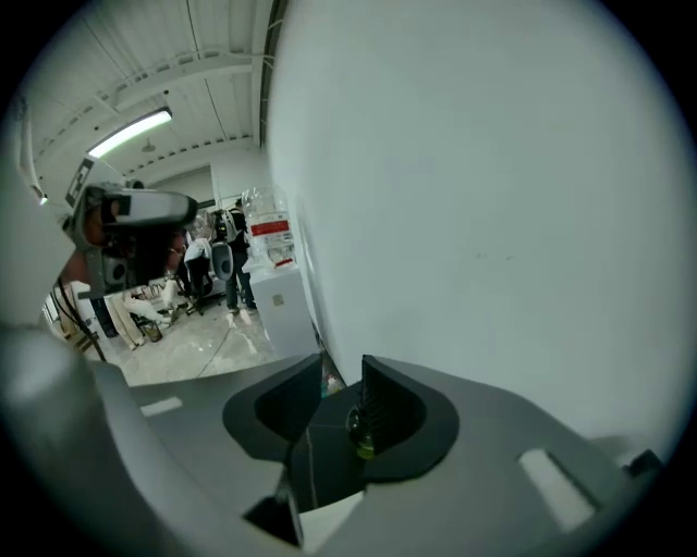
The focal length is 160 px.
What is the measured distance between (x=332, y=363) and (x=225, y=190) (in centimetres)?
354.8

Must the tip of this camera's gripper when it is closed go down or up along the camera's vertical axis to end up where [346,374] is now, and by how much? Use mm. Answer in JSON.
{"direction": "down", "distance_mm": 549}

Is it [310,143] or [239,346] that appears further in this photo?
[239,346]

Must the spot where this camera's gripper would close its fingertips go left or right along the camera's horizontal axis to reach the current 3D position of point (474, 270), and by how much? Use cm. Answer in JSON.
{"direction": "right", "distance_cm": 15.3}

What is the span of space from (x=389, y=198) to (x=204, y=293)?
3271 millimetres

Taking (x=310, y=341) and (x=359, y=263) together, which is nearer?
(x=359, y=263)

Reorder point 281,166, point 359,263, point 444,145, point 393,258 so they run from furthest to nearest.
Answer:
point 281,166
point 359,263
point 393,258
point 444,145

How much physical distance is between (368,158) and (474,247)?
0.241m

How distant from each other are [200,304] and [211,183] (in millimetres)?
2426

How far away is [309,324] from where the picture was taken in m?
0.995

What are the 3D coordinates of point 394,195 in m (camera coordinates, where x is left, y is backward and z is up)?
(-0.075, -0.245, 0.131)

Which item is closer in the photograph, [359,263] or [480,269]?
[480,269]

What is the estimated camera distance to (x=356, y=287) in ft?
1.556

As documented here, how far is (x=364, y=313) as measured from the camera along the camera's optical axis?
476 millimetres

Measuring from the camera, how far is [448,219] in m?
0.177

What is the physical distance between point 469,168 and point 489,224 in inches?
2.49

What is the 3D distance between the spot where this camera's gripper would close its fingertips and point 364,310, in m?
0.371

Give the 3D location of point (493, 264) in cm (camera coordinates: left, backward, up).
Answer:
(-15.4, -14.1, 1.2)

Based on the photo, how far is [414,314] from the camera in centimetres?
28.3

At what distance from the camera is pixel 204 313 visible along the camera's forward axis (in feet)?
7.258

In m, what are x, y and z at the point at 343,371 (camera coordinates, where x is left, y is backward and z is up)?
(0.030, -0.967, -0.612)

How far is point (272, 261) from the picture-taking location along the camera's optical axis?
2.828ft

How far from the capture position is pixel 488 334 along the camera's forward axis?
0.160 meters

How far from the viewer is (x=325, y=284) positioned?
785mm

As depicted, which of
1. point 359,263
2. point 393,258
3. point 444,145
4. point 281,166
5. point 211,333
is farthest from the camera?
point 211,333

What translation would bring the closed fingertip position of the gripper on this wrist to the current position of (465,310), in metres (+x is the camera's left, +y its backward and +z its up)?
(-0.159, -0.079, 0.008)

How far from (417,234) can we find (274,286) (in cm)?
81.1
